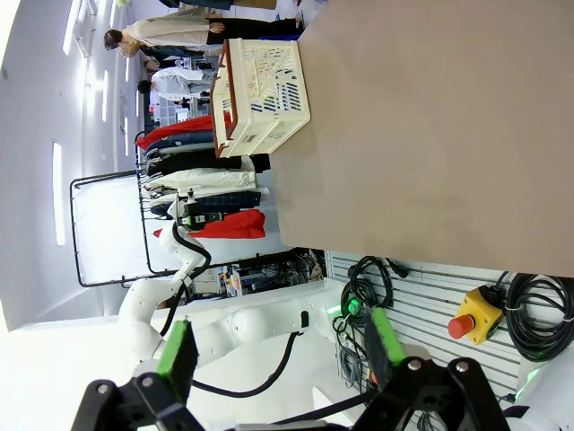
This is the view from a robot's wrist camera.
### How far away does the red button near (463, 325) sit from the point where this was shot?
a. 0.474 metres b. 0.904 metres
a. 0.474 metres

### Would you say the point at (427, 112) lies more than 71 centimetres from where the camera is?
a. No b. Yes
a. No

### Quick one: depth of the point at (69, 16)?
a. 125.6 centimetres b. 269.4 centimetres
b. 269.4 centimetres

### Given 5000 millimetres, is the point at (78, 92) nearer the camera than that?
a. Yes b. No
a. Yes

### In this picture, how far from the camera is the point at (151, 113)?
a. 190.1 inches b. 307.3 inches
b. 307.3 inches

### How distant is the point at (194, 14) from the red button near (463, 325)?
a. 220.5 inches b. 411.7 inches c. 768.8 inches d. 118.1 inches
d. 118.1 inches

